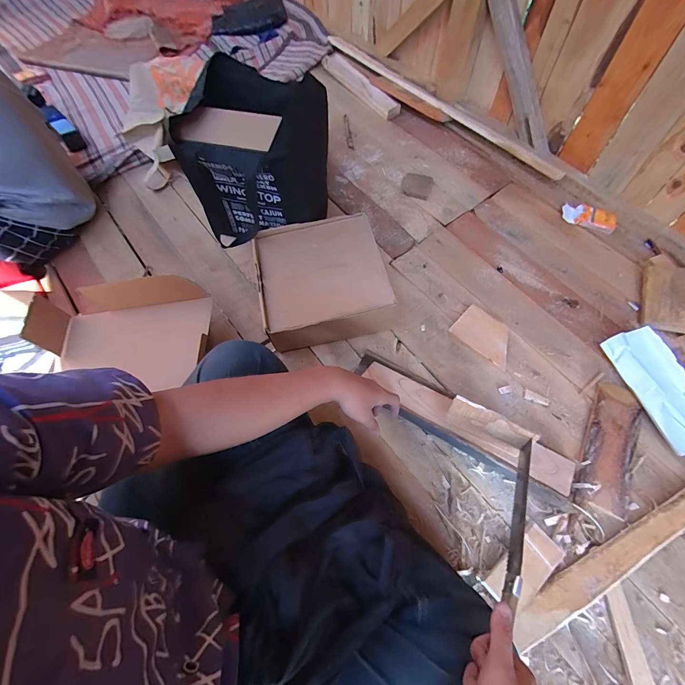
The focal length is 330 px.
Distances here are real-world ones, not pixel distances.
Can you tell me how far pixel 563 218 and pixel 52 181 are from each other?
124.0cm

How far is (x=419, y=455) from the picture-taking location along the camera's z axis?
61.9 cm

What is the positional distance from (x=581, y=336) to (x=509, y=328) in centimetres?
15.3

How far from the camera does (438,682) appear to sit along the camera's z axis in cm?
33.4

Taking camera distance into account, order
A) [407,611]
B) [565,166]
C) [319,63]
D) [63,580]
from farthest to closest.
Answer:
1. [319,63]
2. [565,166]
3. [407,611]
4. [63,580]

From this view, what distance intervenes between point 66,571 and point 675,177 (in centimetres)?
119.5

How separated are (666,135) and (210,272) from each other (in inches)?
42.09

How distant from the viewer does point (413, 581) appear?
0.39 metres

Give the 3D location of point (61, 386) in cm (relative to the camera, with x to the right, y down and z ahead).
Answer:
(-23.7, 3.7, 27.8)

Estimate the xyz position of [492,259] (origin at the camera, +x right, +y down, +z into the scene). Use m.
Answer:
(0.364, -0.203, 0.802)

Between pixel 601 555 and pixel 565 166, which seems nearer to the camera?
pixel 601 555

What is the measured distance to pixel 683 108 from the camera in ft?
2.22

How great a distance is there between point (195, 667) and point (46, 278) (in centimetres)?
93.9

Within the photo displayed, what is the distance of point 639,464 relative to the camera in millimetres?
604

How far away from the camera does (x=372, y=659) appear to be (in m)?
0.35

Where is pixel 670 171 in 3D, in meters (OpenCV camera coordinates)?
(0.743, -0.386, 0.746)

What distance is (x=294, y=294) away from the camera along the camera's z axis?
2.206 feet

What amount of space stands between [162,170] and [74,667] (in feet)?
3.53

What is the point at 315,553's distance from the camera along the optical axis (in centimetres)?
39.1

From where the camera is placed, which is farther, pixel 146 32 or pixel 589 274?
pixel 146 32

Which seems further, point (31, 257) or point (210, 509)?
point (31, 257)

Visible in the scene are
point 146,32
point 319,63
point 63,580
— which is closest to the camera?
point 63,580

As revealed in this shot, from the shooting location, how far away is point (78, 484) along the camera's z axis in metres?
0.27
